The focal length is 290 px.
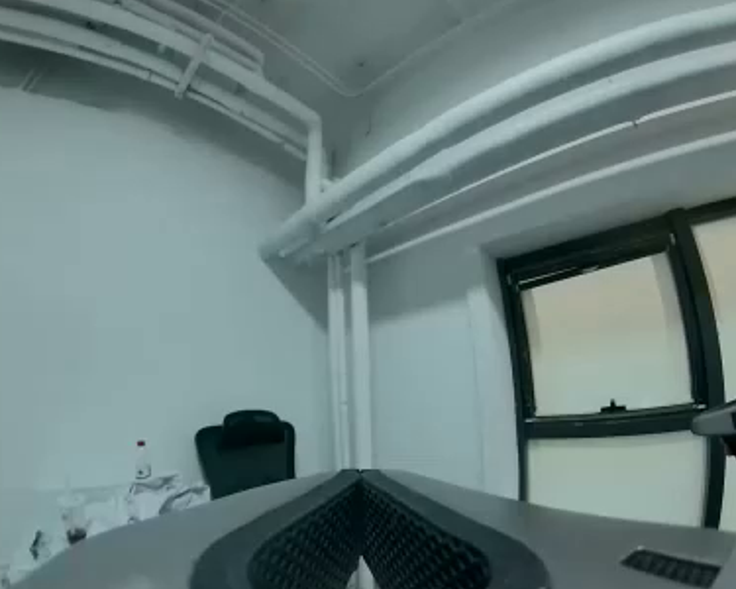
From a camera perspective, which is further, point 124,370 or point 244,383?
point 244,383

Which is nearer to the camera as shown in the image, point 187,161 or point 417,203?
point 417,203

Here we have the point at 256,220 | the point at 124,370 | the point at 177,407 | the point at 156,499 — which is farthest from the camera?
the point at 256,220

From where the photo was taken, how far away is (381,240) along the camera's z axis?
1774 millimetres

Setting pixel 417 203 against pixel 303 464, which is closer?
pixel 417 203

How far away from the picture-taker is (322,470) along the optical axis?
5.427 feet

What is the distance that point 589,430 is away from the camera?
1.096 metres

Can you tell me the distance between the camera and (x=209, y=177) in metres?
1.570

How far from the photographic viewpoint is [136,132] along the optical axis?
1.269 metres

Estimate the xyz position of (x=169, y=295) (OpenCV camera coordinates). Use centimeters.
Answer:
(-94.8, -1.2, 126.0)

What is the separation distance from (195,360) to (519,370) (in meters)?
1.599

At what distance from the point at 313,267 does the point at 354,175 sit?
3.034 ft

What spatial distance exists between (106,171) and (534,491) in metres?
2.658

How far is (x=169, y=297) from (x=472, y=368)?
4.804 ft

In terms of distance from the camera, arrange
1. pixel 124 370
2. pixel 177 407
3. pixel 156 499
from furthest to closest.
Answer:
1. pixel 177 407
2. pixel 124 370
3. pixel 156 499

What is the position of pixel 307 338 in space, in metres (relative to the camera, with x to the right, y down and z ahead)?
(-0.386, 0.278, 1.839)

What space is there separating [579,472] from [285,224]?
1.938m

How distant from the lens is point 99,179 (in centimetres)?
108.9

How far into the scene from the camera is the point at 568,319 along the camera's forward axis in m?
1.329

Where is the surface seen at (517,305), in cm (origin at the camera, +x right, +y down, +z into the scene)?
(77.2, 4.5, 145.8)

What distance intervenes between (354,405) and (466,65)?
197.0 cm

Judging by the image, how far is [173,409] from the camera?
1.131 metres

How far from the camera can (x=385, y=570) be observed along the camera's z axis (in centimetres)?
7.7
